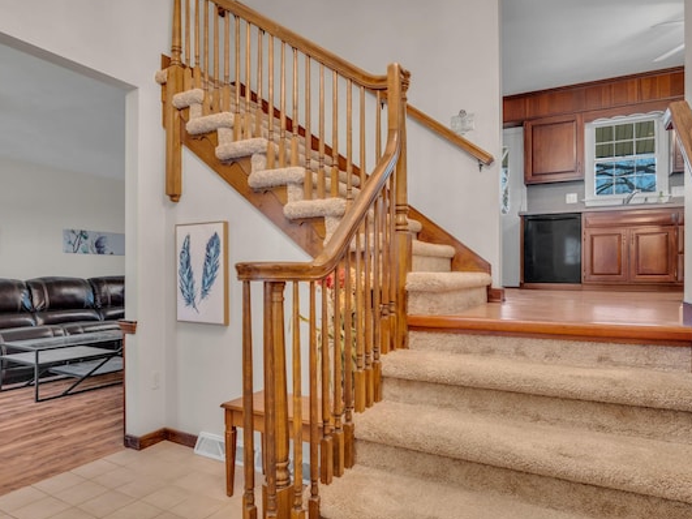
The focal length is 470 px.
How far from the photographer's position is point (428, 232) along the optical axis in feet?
11.5

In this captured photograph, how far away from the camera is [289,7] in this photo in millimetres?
4063

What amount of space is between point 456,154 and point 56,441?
3.45m

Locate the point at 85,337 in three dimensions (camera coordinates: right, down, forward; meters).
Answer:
(-2.77, 0.82, 4.81)

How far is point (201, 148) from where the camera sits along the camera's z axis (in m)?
3.10

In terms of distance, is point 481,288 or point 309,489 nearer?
point 309,489

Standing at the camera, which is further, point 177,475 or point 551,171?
point 551,171

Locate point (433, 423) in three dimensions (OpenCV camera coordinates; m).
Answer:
(0.32, 0.61, 1.74)

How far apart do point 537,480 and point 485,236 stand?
201 cm

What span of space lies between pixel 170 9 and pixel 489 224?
275 cm

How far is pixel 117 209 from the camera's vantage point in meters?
7.75

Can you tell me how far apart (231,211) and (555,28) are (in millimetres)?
3533

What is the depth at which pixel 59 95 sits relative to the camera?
4257 mm

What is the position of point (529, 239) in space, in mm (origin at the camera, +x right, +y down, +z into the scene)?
(2261, -248, 5876)

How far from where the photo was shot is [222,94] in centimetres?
324

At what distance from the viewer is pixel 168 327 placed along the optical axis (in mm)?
3204

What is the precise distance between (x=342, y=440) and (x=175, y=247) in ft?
6.77

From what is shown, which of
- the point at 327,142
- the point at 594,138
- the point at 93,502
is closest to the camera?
the point at 93,502

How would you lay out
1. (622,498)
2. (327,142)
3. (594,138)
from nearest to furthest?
(622,498) → (327,142) → (594,138)

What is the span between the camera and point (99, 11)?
2840 millimetres

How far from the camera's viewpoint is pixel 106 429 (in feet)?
11.0

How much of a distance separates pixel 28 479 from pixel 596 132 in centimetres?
662

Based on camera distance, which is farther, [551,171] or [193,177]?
[551,171]
